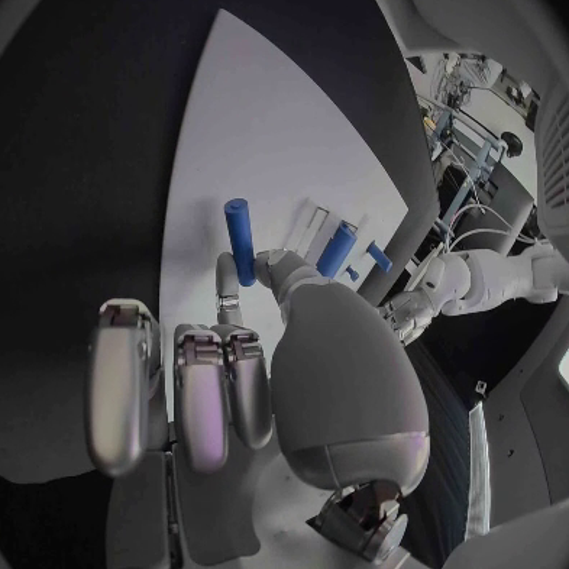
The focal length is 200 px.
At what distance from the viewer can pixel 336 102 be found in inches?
4.92

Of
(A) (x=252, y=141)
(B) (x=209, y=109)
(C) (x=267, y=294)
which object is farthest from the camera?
(C) (x=267, y=294)

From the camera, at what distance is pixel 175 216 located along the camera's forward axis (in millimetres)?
105

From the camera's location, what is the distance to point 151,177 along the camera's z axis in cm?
8.6

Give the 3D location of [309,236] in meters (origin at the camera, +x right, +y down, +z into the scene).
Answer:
(0.023, -0.036, 0.181)

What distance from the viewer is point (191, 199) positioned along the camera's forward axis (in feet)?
0.347

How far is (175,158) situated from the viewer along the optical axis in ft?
0.284

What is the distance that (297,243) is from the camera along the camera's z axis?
0.598 ft

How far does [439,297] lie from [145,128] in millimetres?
500

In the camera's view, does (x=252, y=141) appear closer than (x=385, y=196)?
Yes

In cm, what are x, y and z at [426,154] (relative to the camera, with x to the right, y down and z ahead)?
(24.8, -18.6, 26.4)

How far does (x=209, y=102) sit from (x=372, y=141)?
0.545 ft

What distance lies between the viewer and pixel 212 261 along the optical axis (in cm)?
14.3

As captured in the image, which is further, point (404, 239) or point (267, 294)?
point (404, 239)

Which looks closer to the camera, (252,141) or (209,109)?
(209,109)

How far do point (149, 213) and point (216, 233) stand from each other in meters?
0.048

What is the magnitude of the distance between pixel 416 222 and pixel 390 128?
12.96 inches

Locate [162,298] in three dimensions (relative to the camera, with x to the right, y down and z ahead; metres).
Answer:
(-0.092, 0.008, 0.129)

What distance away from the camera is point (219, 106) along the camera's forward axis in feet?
0.280

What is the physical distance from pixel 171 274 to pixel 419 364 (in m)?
2.332

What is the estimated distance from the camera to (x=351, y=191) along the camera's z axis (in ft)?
0.648

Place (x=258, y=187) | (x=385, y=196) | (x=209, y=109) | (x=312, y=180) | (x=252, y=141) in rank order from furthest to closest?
(x=385, y=196), (x=312, y=180), (x=258, y=187), (x=252, y=141), (x=209, y=109)

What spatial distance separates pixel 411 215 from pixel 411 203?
0.155ft
